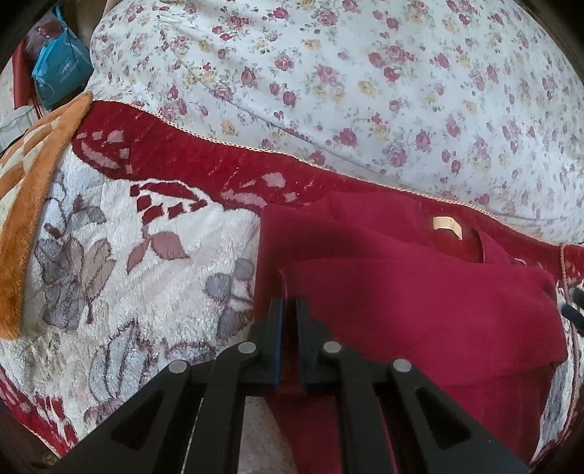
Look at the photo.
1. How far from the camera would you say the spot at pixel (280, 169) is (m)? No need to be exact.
0.28 metres.
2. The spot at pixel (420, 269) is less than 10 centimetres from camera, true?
No.
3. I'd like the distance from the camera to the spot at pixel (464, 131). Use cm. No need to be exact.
23 centimetres.
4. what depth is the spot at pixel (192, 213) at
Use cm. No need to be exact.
23 centimetres.
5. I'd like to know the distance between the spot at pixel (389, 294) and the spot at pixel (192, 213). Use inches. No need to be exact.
8 inches.
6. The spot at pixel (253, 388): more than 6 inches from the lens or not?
No.
